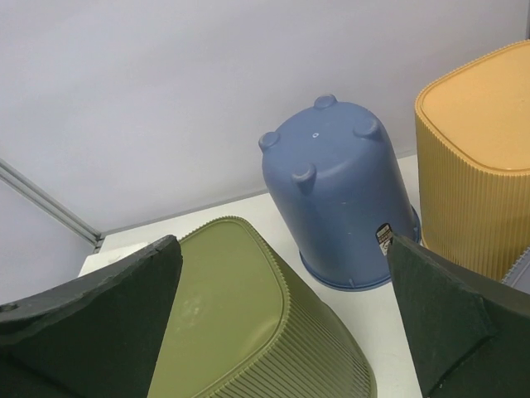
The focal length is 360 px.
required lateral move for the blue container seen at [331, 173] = right
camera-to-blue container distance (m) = 0.48
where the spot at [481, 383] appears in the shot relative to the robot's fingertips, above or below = below
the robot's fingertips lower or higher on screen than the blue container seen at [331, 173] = lower
